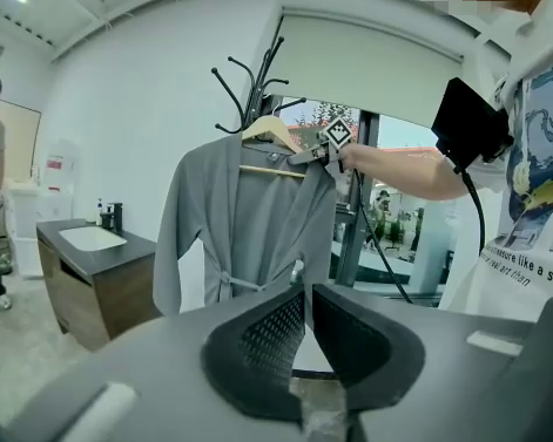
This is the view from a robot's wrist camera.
| range to the surface at [161, 216] | 38 inches. |
| range to the surface at [304, 226] | 20 inches. |
| range to the surface at [361, 262] | 45 inches. |
| range to the surface at [233, 196] | 19 inches. |
